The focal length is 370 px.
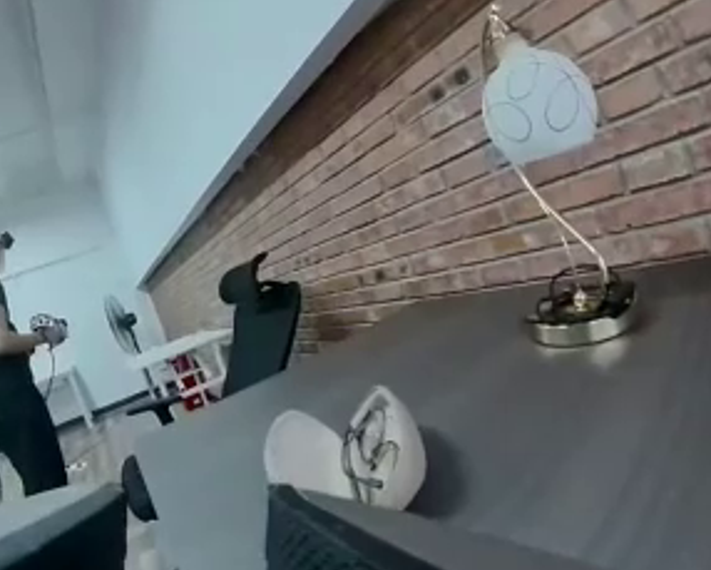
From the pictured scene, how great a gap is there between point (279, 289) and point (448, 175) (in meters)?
0.692

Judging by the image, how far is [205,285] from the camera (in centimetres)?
244.5

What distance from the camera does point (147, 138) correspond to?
199.3 cm

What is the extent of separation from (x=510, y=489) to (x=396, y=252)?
0.880 m

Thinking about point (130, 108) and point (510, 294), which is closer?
point (510, 294)

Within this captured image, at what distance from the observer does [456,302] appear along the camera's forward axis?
93.8 cm

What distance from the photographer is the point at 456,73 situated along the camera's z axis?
81.4cm

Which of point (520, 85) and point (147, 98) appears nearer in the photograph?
point (520, 85)

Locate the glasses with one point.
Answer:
(376, 451)

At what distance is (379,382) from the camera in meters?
0.585

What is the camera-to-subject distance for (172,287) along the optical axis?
126.35 inches

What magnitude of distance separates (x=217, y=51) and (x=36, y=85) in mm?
2475

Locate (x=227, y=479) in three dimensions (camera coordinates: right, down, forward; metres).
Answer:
(-0.135, 0.229, 0.390)

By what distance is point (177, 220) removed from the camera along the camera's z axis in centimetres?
207.4

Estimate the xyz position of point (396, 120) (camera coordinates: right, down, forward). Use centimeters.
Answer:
(12.1, -41.3, 97.3)

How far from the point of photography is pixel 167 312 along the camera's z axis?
3.709 m

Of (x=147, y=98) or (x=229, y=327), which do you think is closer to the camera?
(x=147, y=98)

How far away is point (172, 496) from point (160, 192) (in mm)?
2233
